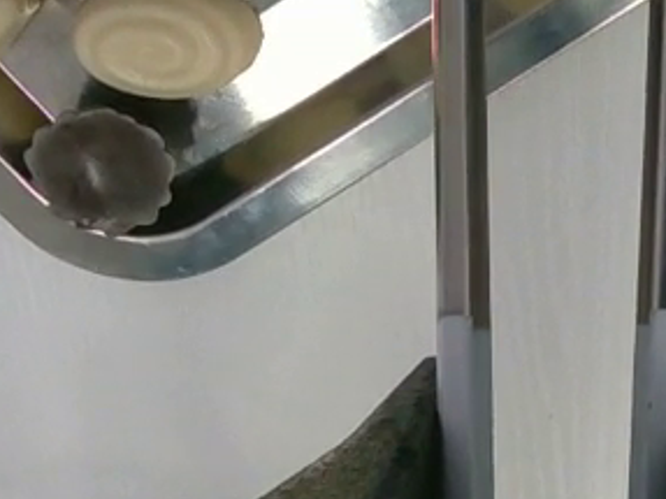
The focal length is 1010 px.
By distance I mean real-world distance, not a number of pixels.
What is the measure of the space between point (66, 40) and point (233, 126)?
1.56 inches

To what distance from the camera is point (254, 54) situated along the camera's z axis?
233 millimetres

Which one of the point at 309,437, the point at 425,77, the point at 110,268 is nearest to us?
the point at 425,77

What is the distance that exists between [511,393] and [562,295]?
0.034 m

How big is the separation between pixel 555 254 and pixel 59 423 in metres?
0.143

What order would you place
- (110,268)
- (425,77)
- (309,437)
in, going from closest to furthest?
(425,77) → (110,268) → (309,437)

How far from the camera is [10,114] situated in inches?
9.75

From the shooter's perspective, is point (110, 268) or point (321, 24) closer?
point (321, 24)

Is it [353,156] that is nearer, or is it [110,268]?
[353,156]

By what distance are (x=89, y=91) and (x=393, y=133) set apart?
70 millimetres

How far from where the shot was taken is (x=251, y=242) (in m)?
0.251

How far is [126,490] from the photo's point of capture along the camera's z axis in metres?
0.306

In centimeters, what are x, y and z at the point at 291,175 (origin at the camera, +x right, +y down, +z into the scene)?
(-0.8, -1.7, 24.2)

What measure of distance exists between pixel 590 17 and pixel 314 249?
92 millimetres

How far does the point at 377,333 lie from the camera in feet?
0.892

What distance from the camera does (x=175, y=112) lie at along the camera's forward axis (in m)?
0.248

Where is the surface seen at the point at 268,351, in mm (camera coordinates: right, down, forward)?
(-16, 27, 278)

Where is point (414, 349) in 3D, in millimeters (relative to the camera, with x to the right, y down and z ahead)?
(23, 27, 273)

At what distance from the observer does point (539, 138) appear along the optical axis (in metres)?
0.240

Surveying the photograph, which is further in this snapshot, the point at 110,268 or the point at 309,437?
the point at 309,437

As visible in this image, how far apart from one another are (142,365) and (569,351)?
0.372 feet

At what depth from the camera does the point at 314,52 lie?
9.32 inches

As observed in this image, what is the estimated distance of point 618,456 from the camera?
0.283 m
